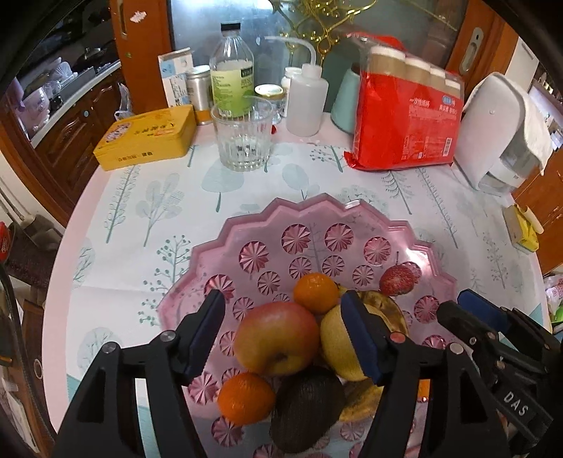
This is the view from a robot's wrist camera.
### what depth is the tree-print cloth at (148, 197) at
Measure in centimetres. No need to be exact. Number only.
27

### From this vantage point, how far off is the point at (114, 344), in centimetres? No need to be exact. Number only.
6

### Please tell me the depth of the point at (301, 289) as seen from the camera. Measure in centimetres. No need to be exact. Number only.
18

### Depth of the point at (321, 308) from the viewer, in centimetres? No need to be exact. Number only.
17

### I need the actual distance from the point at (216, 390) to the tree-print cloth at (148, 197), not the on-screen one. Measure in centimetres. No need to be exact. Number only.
26

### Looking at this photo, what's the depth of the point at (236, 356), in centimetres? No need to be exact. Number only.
14

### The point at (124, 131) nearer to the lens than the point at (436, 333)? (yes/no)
No

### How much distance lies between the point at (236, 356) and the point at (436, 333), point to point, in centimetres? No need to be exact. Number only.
19

